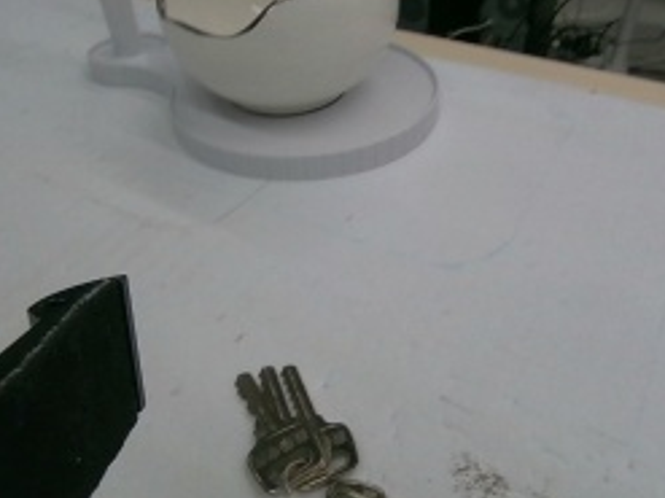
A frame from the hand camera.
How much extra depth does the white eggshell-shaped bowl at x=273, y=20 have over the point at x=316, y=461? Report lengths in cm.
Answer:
9.3
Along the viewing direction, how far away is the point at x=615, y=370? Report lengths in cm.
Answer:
21.8
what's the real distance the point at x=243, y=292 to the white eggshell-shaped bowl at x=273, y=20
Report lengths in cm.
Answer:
13.0
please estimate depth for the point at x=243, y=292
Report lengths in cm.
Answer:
25.9
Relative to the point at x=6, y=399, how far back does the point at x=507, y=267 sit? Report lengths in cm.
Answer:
19.9
